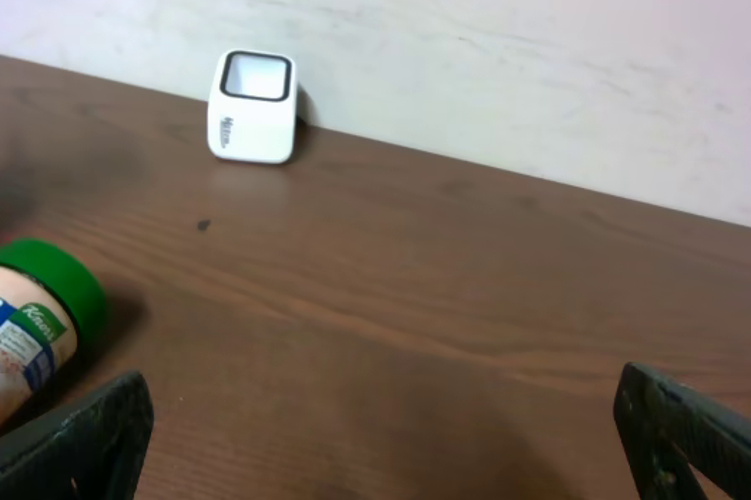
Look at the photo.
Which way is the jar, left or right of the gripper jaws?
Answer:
left
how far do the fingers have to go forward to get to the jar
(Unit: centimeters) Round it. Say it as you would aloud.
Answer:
ten centimetres
